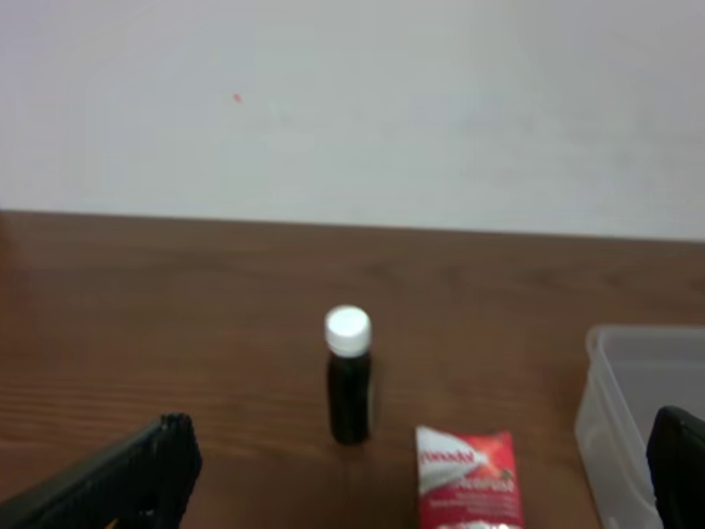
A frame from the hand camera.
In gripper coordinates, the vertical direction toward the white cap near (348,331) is down.
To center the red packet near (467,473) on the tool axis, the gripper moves 3.8 cm to the right and 19.3 cm down.
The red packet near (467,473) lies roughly 25.0 cm from the fingertips.
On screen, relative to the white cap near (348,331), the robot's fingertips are lower.
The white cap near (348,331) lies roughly 22.6 cm from the fingertips.
